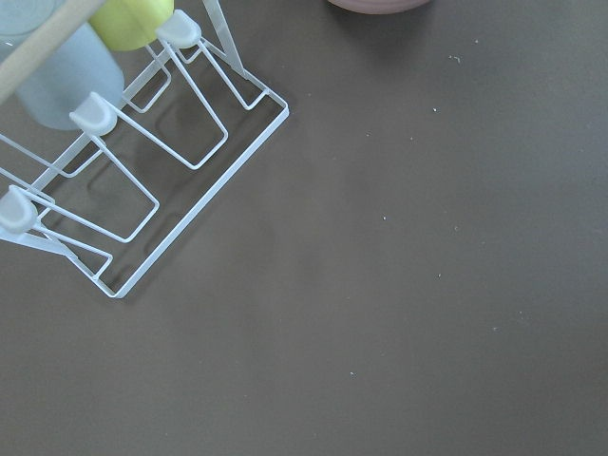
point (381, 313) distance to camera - 14.5 inches
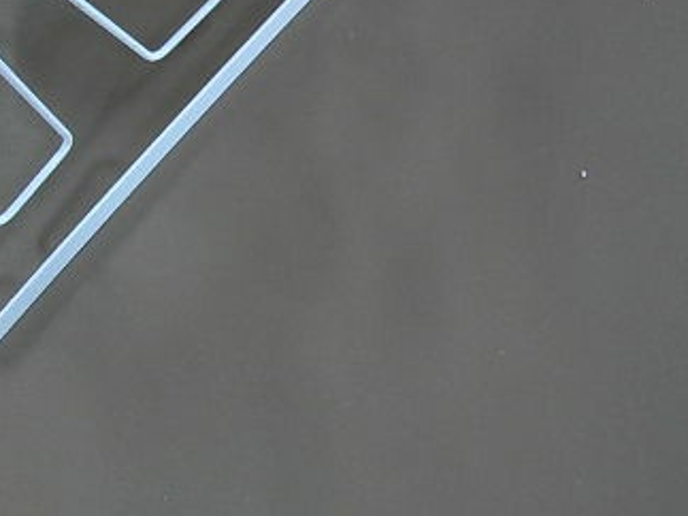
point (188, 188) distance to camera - 15.4 inches
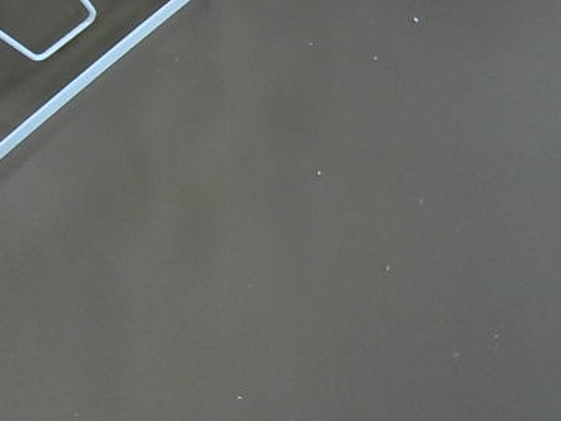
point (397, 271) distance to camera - 15.6 inches
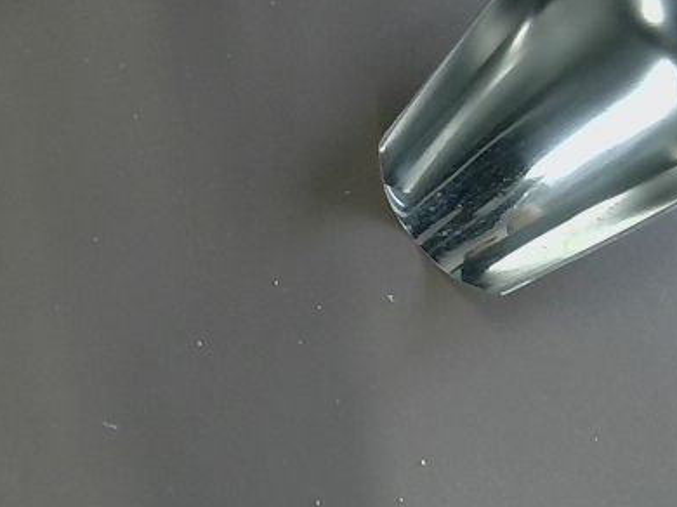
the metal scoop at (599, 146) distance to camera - 10.6 inches
